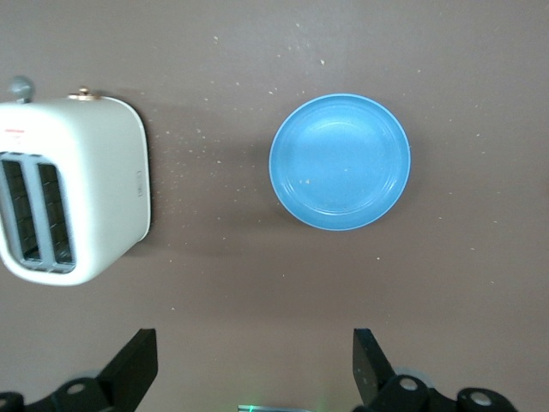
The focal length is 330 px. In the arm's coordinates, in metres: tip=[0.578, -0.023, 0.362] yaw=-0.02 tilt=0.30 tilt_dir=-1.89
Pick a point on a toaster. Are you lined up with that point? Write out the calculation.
Toaster: pixel (75, 192)
Spot straight below the gripper: (291, 163)
Error right in the image ≈ -0.235 m
Error up in the image ≈ 0.005 m, ignoring height (the point only appears below the landing spot because of the viewpoint)
Image right, in the arm's axes = (cos(yaw), sin(yaw)) = (cos(-0.02), sin(-0.02)) = (1.000, -0.020)
Image up, in the arm's axes = (-sin(yaw), cos(yaw)) = (0.020, 1.000)
Move = error right * image right + error up * image up = -0.235 * (1.000, -0.020) + 0.005 * (0.020, 1.000) = (-0.235, 0.010) m
Goal = tip + move = (0.578, -0.023) + (-0.235, 0.010) = (0.343, -0.013) m
Distance to move = sqrt((-0.235)^2 + 0.010^2) = 0.235 m
Lined up (within 0.02 m)? 0.235 >= 0.02, so no
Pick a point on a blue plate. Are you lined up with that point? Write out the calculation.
Blue plate: pixel (340, 158)
Spot straight below the gripper: (291, 163)
Error right in the image ≈ 0.071 m
Error up in the image ≈ 0.007 m
Image right, in the arm's axes = (cos(yaw), sin(yaw)) = (cos(-0.02), sin(-0.02)) = (1.000, -0.020)
Image up, in the arm's axes = (-sin(yaw), cos(yaw)) = (0.020, 1.000)
Move = error right * image right + error up * image up = 0.071 * (1.000, -0.020) + 0.007 * (0.020, 1.000) = (0.071, 0.006) m
Goal = tip + move = (0.578, -0.023) + (0.071, 0.006) = (0.649, -0.017) m
Distance to move = sqrt(0.071^2 + 0.006^2) = 0.071 m
Lined up (within 0.02 m)? 0.071 >= 0.02, so no
